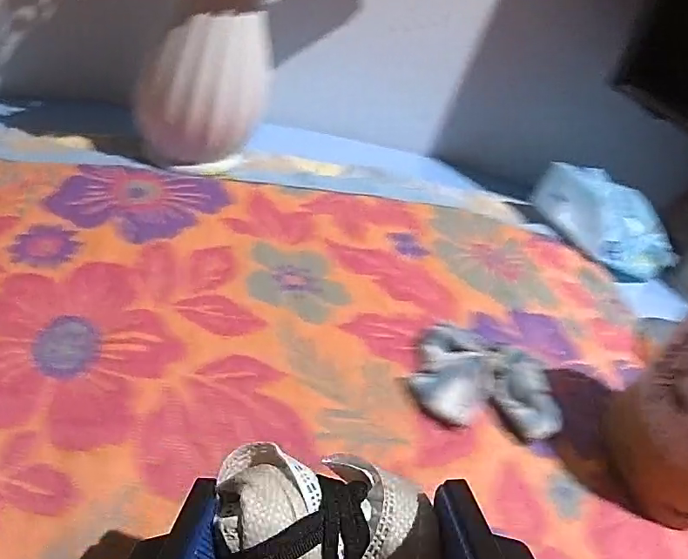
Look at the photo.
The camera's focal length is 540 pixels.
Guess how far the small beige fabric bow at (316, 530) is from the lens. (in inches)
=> 4.0 inches
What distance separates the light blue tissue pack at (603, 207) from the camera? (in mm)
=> 426 millimeters
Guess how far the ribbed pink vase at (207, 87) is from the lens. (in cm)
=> 31.7 centimeters
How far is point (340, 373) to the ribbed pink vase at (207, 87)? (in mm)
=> 199 millimeters
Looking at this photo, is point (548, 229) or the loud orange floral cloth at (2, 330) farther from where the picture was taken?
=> Point (548, 229)
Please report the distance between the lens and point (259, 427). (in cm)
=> 20.5 centimeters
